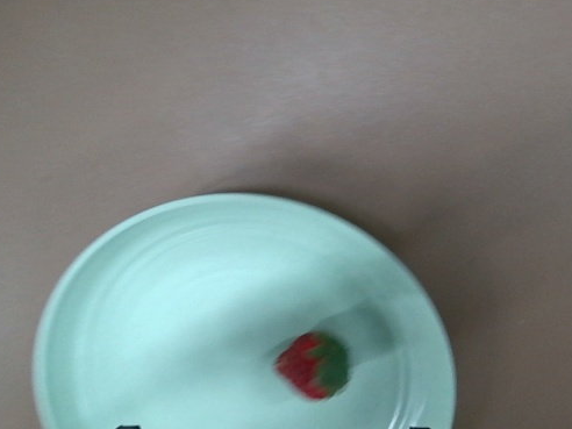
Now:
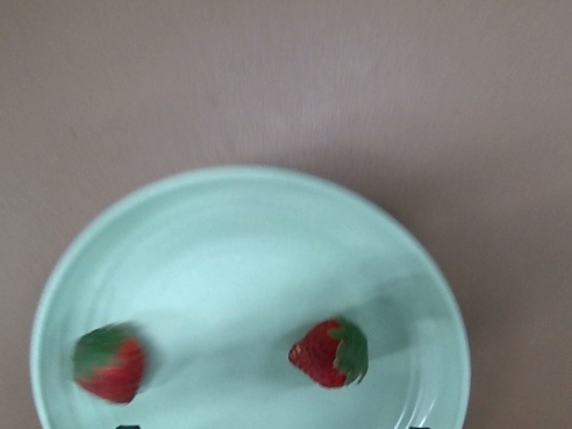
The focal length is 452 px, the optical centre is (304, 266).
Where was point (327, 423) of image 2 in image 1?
[322, 426]
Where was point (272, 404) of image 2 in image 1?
[267, 410]
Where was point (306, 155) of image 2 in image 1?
[270, 170]
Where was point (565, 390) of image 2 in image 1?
[562, 377]
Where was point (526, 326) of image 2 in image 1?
[513, 317]
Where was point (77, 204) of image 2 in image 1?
[65, 238]
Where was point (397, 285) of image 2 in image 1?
[371, 289]
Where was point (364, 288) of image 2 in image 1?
[341, 295]
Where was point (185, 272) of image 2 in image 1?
[170, 294]
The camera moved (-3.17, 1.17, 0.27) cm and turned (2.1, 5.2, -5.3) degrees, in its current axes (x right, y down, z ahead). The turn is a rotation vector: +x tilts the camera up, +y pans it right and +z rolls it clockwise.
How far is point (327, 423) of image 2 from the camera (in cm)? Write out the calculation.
Same point in image 1: (322, 426)
Lens distortion: small
With the camera's turn undone = (322, 426) rotated by (-2.1, -5.2, 5.3) degrees = (265, 444)
Parallax in x = 265 - 327 = -62 px
Pixels from centre = 265 - 304 = -39 px
Depth = (focal length · move right - pixels from centre · move ahead) / parallax = (452 · (-3.17) - (-39) · 0.27) / (-62) = (-1432.84 - (-10.53)) / (-62) = -1422.31 / (-62) = 22.9 cm
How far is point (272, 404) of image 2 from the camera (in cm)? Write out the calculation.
Same point in image 1: (267, 410)
Lens distortion: small
With the camera's turn undone = (267, 410) rotated by (-2.1, -5.2, 5.3) degrees = (210, 424)
Parallax in x = 210 - 272 = -62 px
Pixels from centre = 210 - 304 = -94 px
Depth = (focal length · move right - pixels from centre · move ahead) / parallax = (452 · (-3.17) - (-94) · 0.27) / (-62) = (-1432.84 - (-25.38)) / (-62) = -1407.46 / (-62) = 22.7 cm
